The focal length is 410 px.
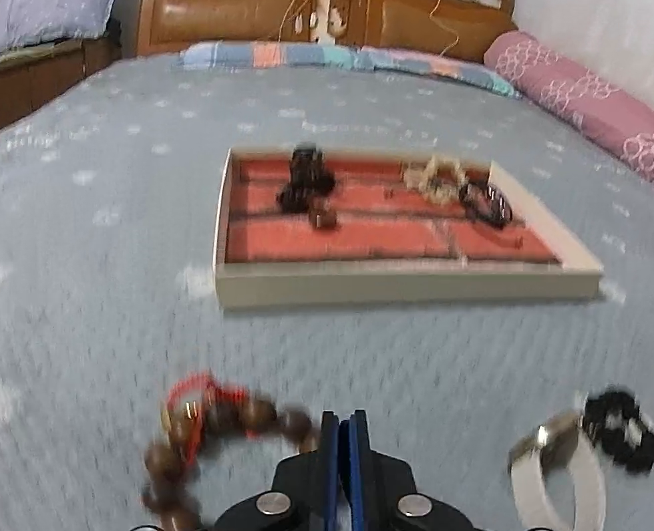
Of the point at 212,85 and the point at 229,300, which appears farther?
the point at 212,85

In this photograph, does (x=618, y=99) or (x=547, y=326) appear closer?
(x=547, y=326)

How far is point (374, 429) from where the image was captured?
0.208 m

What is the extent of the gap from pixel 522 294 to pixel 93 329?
12.82 inches

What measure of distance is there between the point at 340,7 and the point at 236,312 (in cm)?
180.3

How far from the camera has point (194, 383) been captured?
218 mm

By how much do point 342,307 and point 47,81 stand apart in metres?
1.807

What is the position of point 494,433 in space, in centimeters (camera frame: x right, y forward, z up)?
(9.7, 21.0, -9.5)

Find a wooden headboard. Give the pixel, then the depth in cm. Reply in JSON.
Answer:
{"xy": [323, 11], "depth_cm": 160.7}

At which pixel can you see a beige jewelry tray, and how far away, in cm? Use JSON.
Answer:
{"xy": [410, 288], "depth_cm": 29.0}

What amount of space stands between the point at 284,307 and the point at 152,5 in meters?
1.898

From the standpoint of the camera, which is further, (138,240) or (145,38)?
(145,38)

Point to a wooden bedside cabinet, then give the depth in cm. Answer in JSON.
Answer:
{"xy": [29, 78], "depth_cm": 131.1}

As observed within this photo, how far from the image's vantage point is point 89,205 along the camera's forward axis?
1.296 feet

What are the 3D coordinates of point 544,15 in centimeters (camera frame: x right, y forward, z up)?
(97.6, 147.4, 121.6)

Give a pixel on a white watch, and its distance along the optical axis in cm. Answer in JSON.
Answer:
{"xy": [564, 485], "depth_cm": 18.0}

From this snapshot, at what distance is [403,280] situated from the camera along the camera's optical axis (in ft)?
0.934

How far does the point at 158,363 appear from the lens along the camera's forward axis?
0.233m

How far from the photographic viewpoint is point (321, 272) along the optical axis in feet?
0.890

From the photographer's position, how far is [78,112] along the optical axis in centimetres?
77.7

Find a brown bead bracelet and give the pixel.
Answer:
[198,435]

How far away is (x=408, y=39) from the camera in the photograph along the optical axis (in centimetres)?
166.6
